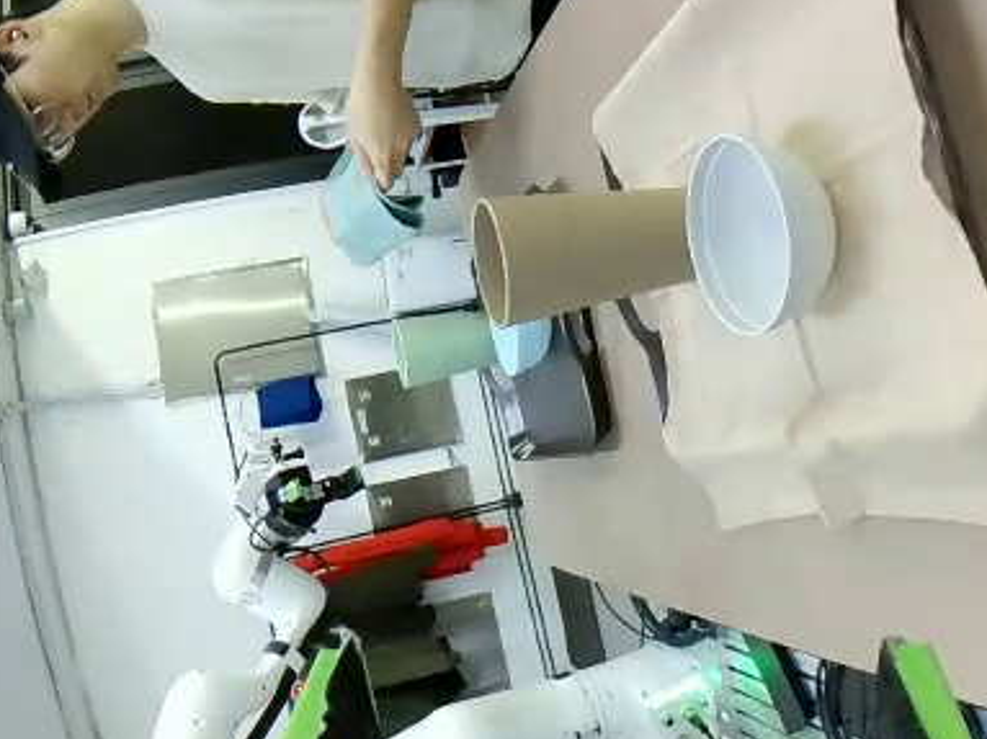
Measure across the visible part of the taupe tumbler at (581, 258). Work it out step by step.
Physical size ≈ 7.3 cm
Edge pixels: (576, 193), (586, 306)
Size in the image = √((586 - 576)² + (306 - 193)²) = 113 px
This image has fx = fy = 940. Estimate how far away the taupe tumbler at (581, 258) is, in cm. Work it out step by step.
Distance = focal length × physical size / size in the image = 940 × 7.3 / 113 = 60.7 cm
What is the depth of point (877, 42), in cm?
43.2
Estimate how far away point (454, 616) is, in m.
4.786
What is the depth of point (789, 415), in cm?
57.1
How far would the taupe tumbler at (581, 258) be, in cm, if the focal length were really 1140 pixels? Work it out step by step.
Distance = focal length × physical size / size in the image = 1140 × 7.3 / 113 = 73.6 cm
